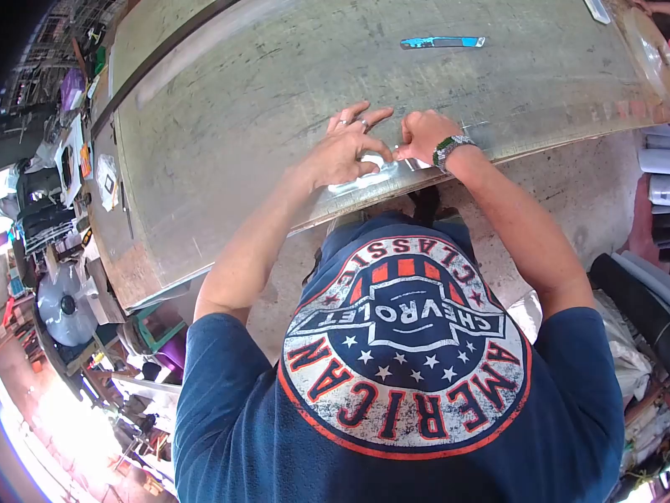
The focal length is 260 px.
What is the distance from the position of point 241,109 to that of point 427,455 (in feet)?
1.84

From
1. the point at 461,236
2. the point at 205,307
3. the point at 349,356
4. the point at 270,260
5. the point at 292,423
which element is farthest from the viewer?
the point at 461,236

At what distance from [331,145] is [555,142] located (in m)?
0.44

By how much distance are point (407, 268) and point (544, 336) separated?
0.18 meters

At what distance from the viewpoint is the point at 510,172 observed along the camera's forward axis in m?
1.06

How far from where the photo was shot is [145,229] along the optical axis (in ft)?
1.79

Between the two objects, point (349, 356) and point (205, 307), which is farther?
point (205, 307)

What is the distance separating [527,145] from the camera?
35.2cm

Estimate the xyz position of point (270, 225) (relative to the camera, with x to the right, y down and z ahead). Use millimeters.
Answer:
(-85, -33, 333)

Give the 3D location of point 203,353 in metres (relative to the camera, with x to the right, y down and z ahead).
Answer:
(-0.145, 0.108, 0.236)

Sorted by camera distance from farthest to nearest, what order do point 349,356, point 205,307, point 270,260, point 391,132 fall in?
point 391,132 → point 270,260 → point 205,307 → point 349,356

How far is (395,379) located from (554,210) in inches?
59.46

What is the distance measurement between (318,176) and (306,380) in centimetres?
26.2

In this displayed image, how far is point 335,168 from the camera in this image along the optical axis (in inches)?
13.90

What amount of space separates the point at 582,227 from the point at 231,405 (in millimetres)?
1757

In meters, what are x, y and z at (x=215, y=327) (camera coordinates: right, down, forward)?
(-0.141, 0.087, 0.267)

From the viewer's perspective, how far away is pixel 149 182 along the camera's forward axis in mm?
504

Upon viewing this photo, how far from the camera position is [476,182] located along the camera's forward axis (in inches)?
10.78

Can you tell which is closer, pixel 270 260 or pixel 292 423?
pixel 292 423

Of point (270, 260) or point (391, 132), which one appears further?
point (391, 132)

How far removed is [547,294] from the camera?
0.24 metres

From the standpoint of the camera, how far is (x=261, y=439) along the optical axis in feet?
0.49

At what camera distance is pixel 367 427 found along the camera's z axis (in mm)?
142
